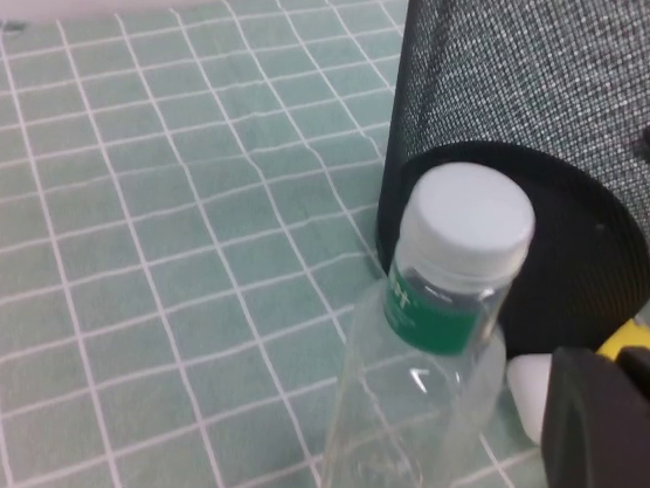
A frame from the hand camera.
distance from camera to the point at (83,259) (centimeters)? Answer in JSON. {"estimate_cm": 44.9}
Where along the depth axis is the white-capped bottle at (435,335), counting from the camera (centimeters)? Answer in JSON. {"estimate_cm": 24.7}
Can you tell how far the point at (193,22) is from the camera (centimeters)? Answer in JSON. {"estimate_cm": 62.4}
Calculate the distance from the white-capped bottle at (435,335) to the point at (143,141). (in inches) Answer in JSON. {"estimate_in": 13.5}
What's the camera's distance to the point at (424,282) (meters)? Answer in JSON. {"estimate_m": 0.233}
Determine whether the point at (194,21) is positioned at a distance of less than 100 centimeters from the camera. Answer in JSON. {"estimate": true}
